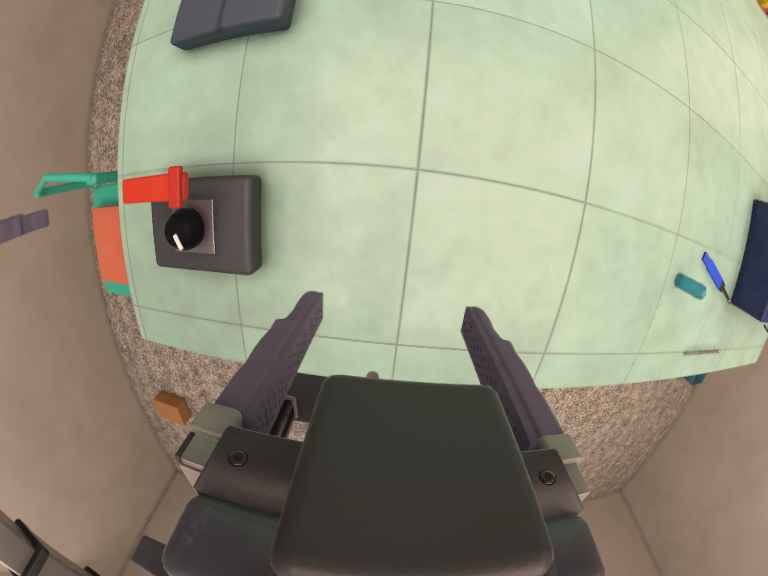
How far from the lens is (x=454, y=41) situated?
1.102ft

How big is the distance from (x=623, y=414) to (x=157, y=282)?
272.8 cm

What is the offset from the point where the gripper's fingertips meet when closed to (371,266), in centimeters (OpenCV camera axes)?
(-2.6, -4.8, 30.6)

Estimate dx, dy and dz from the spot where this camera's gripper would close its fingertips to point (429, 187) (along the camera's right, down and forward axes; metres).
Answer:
(0.063, -0.165, 0.257)

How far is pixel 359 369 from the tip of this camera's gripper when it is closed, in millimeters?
408

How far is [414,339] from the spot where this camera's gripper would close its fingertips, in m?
0.36

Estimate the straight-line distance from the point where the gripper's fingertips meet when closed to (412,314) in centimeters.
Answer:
33.8

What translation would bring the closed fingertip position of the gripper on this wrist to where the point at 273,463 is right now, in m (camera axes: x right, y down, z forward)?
(-0.028, 0.022, -0.117)

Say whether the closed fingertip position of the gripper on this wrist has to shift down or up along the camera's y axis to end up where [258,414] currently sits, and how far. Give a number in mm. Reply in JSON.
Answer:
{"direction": "down", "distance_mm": 24}

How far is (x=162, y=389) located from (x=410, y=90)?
7.588 ft

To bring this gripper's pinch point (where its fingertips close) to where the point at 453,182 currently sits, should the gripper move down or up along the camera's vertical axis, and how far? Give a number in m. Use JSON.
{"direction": "up", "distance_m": 0.174}

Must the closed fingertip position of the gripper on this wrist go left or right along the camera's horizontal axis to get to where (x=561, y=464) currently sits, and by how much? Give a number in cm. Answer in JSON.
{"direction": "right", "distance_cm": 3.6}

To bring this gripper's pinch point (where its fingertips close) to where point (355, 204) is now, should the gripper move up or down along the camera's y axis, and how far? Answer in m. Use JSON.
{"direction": "up", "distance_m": 0.141}

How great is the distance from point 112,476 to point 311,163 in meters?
2.67

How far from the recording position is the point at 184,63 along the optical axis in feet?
1.12

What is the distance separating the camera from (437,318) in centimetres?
50.3

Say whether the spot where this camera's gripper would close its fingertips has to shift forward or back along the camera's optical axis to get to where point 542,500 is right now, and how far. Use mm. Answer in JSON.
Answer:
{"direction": "back", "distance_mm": 124}

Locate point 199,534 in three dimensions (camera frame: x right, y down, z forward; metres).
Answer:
(-0.031, 0.042, 0.031)

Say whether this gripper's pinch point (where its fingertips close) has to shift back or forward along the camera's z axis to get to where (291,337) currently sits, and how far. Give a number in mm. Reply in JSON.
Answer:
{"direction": "back", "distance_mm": 51}

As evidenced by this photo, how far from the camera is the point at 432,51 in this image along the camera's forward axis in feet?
1.13
